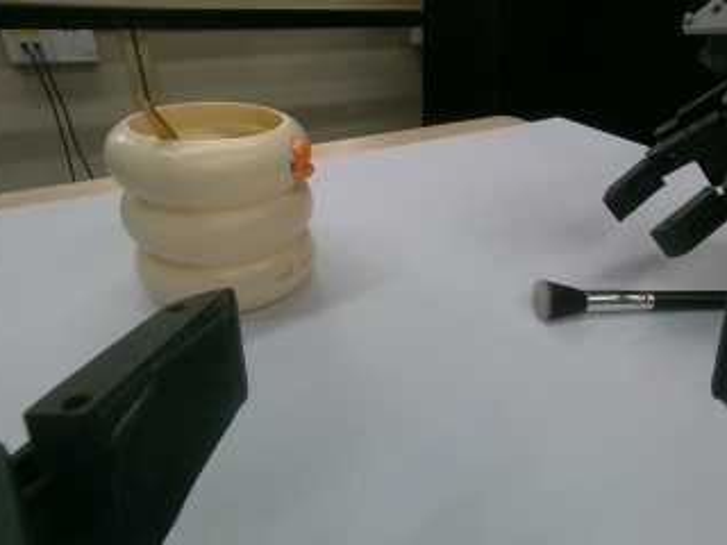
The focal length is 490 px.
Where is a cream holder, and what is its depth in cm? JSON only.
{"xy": [216, 198], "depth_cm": 23.9}
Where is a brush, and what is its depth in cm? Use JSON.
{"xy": [562, 300], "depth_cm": 29.4}
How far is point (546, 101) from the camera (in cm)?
142.7
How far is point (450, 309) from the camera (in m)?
0.299
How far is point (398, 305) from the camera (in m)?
0.300
